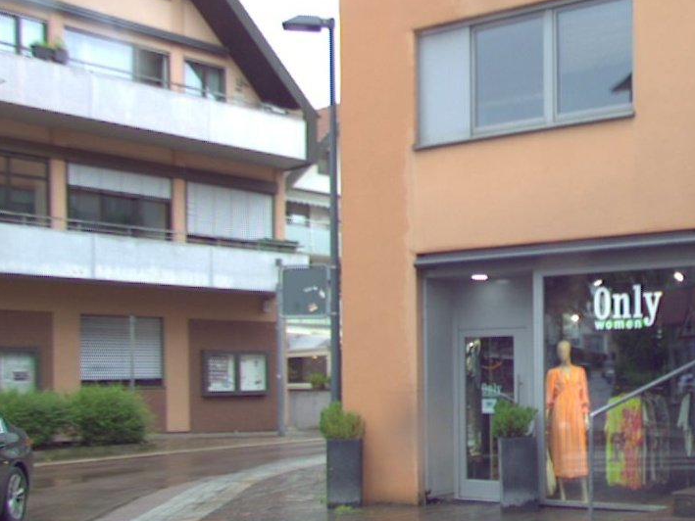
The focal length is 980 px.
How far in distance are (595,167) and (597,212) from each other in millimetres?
458

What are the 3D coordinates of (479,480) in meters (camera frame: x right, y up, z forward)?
(1.67, -2.69, 12.11)

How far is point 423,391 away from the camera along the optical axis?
11.6 metres

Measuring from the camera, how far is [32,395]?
23987mm

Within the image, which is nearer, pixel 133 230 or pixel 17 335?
pixel 17 335

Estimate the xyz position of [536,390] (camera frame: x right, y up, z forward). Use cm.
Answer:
(221, -146, 1119)

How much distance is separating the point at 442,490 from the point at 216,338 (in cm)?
1598

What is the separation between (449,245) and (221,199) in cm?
1688

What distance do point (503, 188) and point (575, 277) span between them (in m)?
1.31

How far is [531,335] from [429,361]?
126 cm

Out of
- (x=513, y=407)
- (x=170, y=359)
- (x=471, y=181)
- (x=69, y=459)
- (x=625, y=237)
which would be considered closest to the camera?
(x=625, y=237)

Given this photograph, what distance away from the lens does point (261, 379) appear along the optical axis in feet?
91.0

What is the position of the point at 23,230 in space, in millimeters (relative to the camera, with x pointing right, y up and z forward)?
(-7923, 628, 26489)

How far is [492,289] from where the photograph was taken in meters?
11.8

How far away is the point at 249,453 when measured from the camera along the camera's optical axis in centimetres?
2296

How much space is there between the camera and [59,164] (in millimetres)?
24954

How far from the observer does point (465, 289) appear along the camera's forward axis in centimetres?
1208

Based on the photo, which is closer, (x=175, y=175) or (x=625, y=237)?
(x=625, y=237)

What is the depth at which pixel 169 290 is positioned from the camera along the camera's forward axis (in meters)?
25.0

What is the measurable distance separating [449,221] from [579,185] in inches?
68.0

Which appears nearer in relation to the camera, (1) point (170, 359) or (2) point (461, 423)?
(2) point (461, 423)

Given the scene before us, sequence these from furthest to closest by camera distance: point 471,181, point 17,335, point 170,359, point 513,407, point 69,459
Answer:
point 170,359 > point 17,335 > point 69,459 > point 513,407 > point 471,181

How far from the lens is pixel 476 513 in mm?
11508
